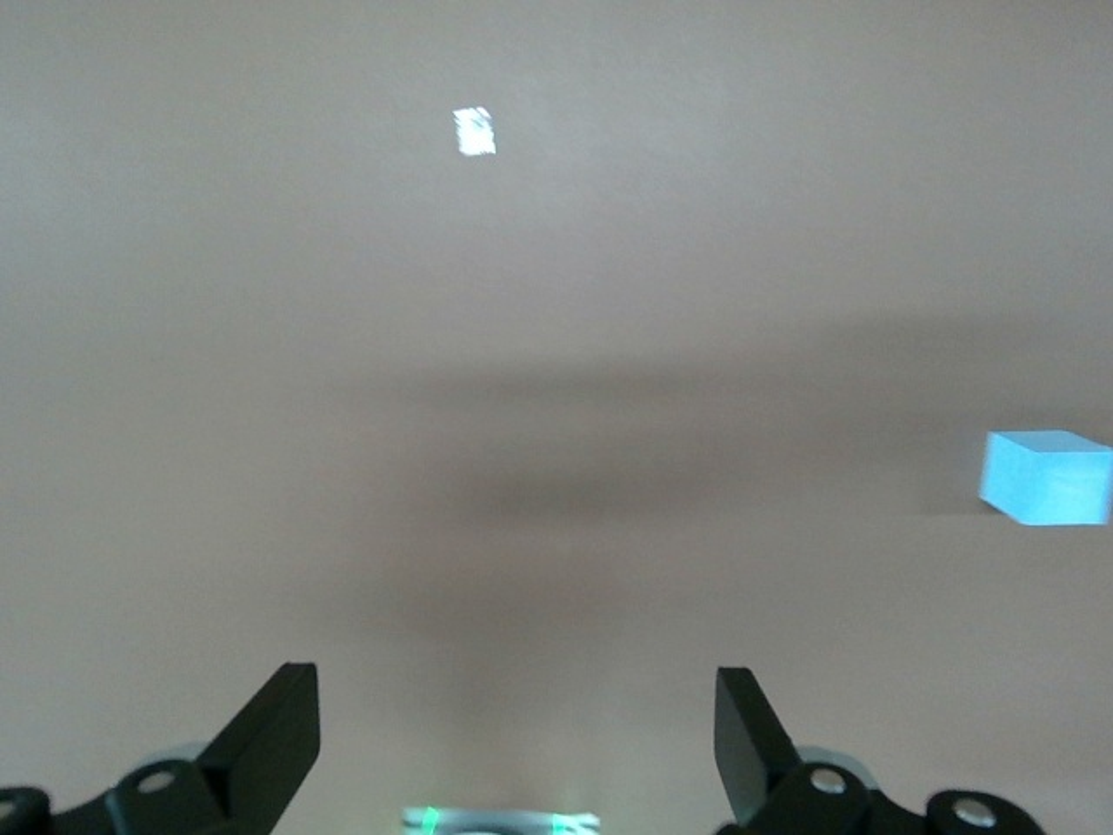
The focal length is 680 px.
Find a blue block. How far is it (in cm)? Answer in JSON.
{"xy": [1047, 475], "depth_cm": 51.3}
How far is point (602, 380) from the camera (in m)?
0.553
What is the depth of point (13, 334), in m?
0.557
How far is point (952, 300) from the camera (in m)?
0.525
